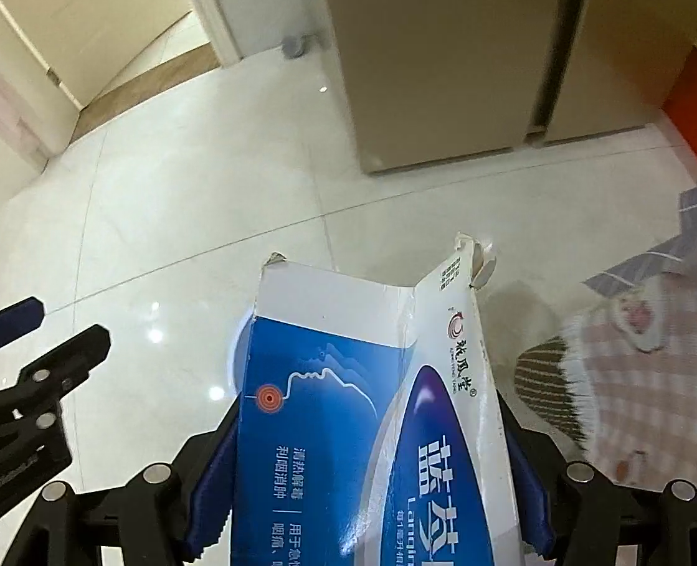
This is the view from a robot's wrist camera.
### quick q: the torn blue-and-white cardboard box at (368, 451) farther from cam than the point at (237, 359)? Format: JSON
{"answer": false}

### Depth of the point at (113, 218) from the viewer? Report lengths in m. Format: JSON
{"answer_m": 1.014}

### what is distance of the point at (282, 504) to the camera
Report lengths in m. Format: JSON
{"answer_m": 0.087}

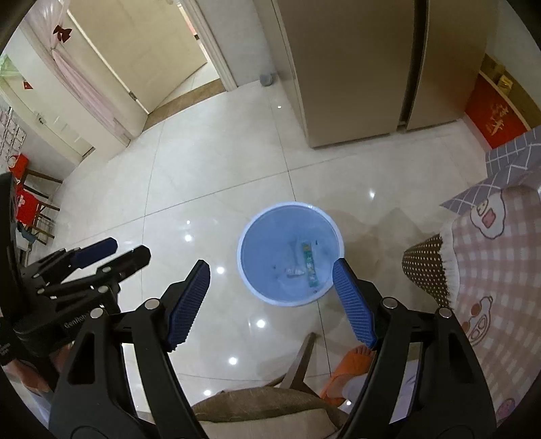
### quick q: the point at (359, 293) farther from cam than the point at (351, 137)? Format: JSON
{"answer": false}

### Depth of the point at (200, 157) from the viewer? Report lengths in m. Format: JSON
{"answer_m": 1.020}

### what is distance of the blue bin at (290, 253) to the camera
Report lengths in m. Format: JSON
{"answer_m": 0.692}

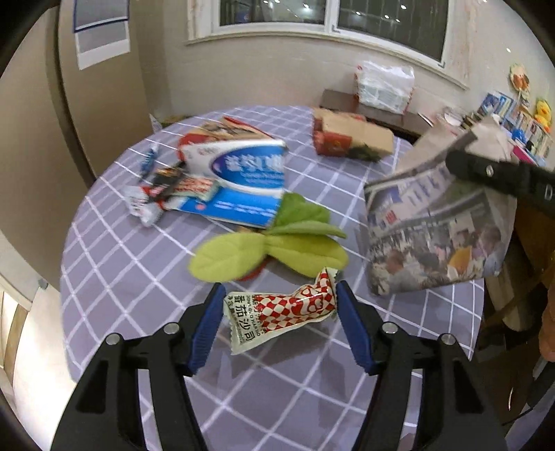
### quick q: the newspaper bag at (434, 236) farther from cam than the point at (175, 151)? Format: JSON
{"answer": false}

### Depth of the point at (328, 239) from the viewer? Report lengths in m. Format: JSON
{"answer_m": 0.159}

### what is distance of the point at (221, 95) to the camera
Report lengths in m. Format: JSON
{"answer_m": 1.049}

